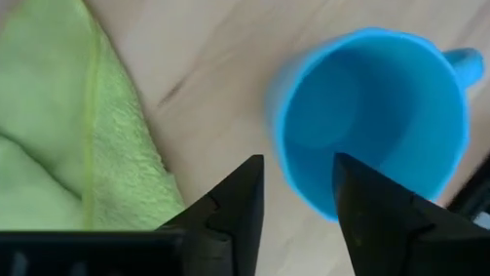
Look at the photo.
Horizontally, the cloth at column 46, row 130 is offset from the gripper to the left.
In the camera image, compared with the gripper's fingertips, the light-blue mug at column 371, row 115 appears higher.
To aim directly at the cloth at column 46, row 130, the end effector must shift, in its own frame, down.
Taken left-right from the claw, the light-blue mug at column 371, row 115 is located 61 millimeters to the right.
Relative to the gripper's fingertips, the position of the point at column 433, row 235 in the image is lower.
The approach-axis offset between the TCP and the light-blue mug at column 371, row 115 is 98 millimeters.
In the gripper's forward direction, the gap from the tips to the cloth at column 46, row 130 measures 84 millimeters.
